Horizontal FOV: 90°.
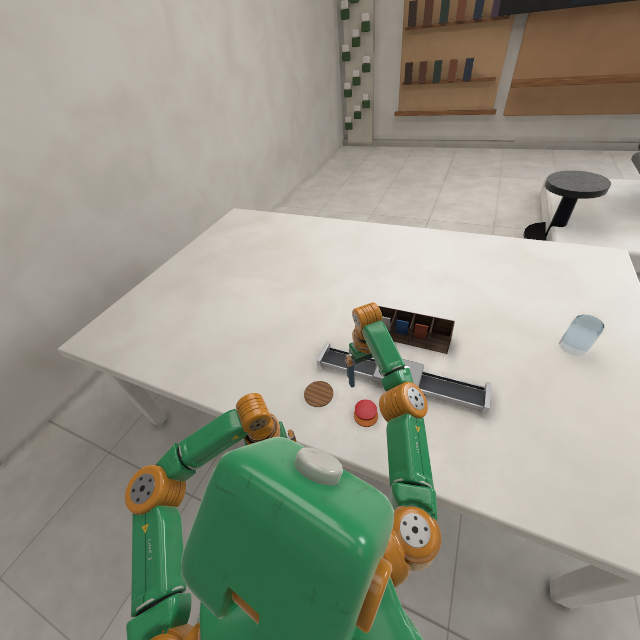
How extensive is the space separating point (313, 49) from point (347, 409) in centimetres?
454.0

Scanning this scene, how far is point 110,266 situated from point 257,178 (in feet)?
6.049

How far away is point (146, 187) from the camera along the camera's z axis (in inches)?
88.96

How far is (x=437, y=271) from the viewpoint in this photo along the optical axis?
4.867 ft

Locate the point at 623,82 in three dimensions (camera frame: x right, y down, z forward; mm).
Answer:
(3199, -2503, 3368)

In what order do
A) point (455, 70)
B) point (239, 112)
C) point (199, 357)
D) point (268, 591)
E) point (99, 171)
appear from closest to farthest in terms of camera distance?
point (268, 591), point (199, 357), point (99, 171), point (239, 112), point (455, 70)

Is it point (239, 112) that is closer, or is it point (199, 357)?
point (199, 357)

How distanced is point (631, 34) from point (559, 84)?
683 mm

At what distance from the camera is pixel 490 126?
435.2cm

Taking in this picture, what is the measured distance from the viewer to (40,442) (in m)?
1.882

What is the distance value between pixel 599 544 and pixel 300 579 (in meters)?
0.879

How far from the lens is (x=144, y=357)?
128.7 cm

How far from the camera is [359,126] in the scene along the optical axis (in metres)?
4.931

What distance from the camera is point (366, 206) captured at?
3.609m

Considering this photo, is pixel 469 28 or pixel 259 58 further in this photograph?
pixel 469 28

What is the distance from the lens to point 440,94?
13.952ft

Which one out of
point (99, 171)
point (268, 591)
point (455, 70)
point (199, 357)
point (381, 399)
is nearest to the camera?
point (268, 591)

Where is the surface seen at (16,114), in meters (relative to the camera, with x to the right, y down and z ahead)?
(-1.482, -1.004, 1.560)

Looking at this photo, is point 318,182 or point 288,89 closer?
point 288,89

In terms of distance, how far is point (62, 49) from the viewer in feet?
5.479

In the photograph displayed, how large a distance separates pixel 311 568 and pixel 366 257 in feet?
4.952

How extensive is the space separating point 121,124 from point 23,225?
2.847 ft

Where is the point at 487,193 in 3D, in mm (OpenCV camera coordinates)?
(1848, -1396, 3525)
